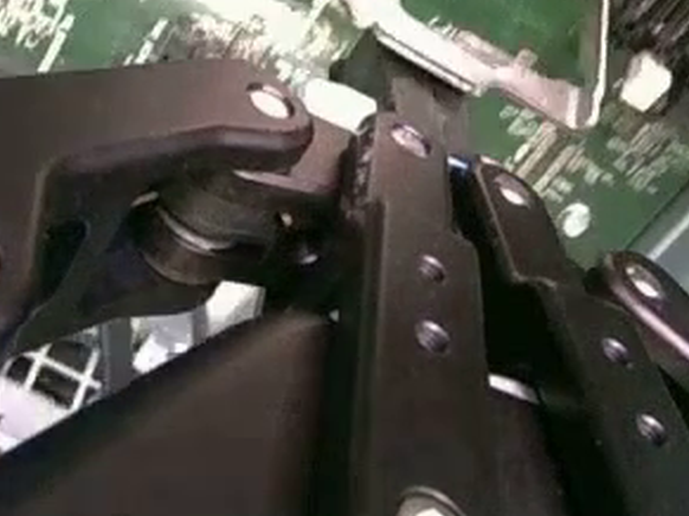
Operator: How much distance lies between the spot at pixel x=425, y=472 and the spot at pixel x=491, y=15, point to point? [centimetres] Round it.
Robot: 15 centimetres
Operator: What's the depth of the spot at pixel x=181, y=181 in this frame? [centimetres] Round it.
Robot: 10 centimetres
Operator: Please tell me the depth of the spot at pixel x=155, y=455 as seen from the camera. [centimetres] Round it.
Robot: 7 centimetres
